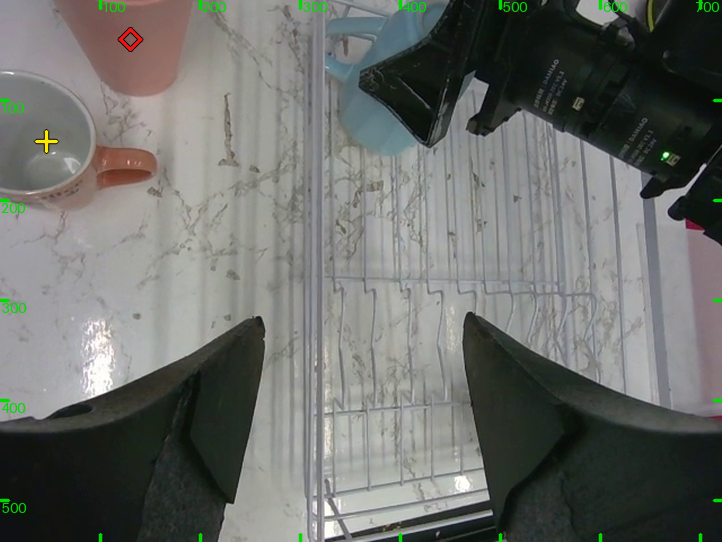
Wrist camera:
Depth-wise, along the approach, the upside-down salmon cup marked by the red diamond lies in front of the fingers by 7.2 inches.
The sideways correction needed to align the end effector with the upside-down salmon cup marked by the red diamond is 5.3 inches left.
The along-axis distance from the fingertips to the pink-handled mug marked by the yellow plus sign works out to 7.1 inches.
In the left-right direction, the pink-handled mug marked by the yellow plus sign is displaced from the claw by 8.6 inches left.
